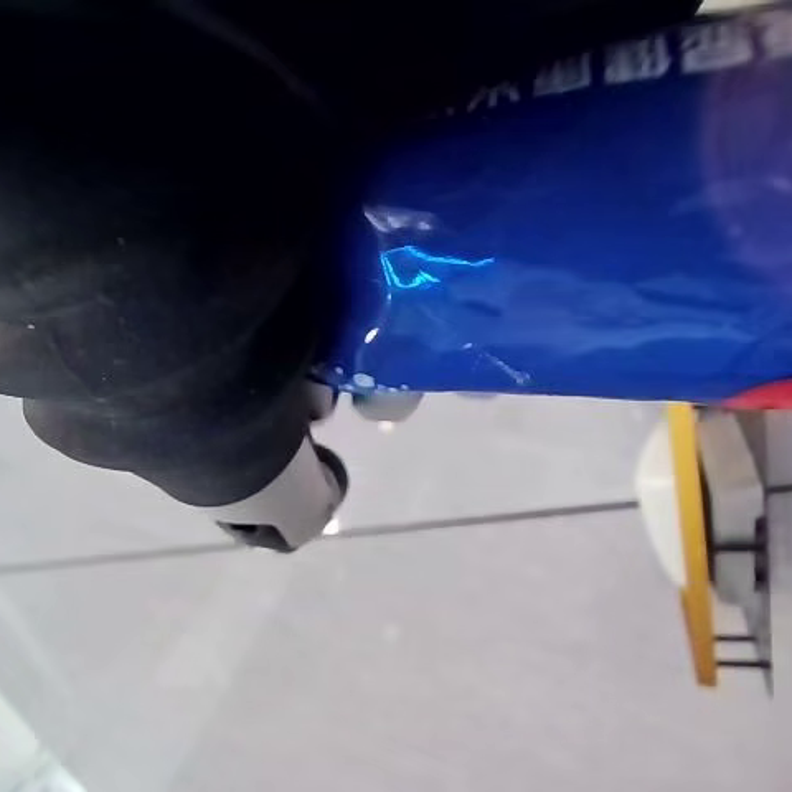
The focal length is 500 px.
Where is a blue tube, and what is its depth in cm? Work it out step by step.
Location: (614, 264)
Edge pixels: (602, 50), (602, 396)
Size in the image = 396 - 50 = 346 px
True size ≈ 4.4 cm
Distance from the camera = focal length * true size / size in the image = 500 * 4.4 / 346 = 6.4 cm
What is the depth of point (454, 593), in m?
0.63
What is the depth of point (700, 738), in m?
0.61
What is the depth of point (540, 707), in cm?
68.1
